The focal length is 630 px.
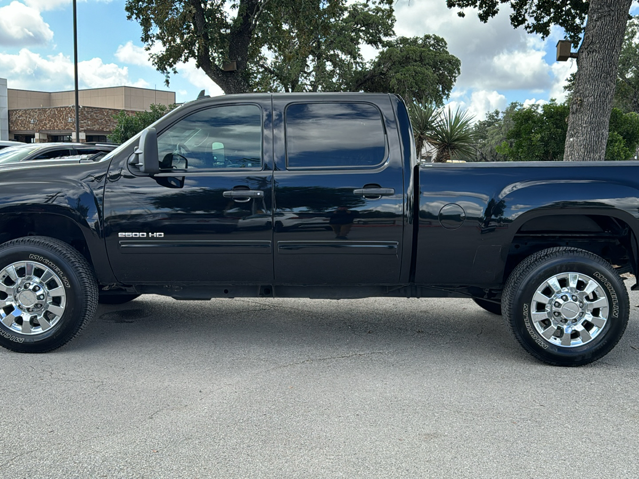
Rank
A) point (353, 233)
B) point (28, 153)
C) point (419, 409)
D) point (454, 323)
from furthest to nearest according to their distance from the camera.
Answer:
point (28, 153)
point (454, 323)
point (353, 233)
point (419, 409)

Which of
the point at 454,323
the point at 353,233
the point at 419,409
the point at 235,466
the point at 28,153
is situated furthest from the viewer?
the point at 28,153

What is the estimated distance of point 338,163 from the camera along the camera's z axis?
189 inches

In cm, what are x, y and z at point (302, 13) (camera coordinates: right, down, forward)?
(-50, -674, 1865)

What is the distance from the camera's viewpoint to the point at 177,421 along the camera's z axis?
3631mm

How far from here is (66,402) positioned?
3908mm

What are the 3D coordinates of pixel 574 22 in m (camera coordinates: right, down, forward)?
(5.97, -5.07, 14.58)

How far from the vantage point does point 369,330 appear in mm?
5643

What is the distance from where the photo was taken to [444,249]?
15.3 feet

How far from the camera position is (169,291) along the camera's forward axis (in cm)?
505

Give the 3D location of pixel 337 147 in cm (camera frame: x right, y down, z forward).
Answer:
(14, -72, 485)

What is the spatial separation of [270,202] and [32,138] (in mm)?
58854

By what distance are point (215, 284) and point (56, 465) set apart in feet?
6.72

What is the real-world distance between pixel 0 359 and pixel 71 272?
83 cm

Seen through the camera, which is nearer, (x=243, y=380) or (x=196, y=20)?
(x=243, y=380)

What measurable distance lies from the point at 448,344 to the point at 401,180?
1.50 m

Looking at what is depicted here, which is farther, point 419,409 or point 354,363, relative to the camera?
point 354,363

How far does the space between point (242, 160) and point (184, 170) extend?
450 mm

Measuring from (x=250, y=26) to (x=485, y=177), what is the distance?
53.8 feet

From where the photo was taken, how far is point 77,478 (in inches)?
118

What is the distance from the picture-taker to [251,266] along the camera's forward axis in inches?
190

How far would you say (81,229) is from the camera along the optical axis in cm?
488

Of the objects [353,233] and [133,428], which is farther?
[353,233]
